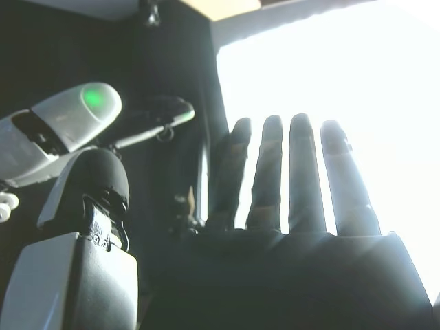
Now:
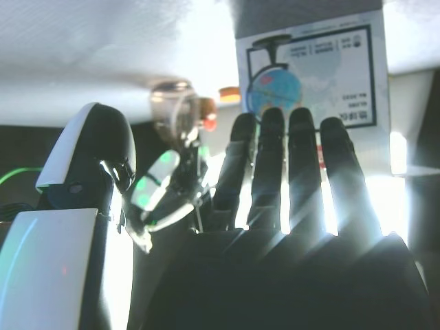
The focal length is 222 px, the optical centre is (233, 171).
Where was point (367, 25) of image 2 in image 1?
out of view
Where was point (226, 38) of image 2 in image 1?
out of view
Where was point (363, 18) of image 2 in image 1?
out of view
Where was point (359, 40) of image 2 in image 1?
out of view
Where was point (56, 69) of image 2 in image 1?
out of view
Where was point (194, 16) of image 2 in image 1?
out of view
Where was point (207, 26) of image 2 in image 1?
out of view
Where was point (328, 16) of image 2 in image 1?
out of view
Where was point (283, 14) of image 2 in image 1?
out of view
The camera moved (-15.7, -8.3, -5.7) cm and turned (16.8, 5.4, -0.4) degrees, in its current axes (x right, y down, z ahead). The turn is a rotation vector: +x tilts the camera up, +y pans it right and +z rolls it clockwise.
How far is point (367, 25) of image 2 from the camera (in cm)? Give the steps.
Same point in image 1: out of view, so can't triangulate
Depth by eye ≈ 18.8 cm
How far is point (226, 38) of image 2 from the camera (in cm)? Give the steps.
Same point in image 1: out of view, so can't triangulate
Depth by eye ≈ 21.1 cm
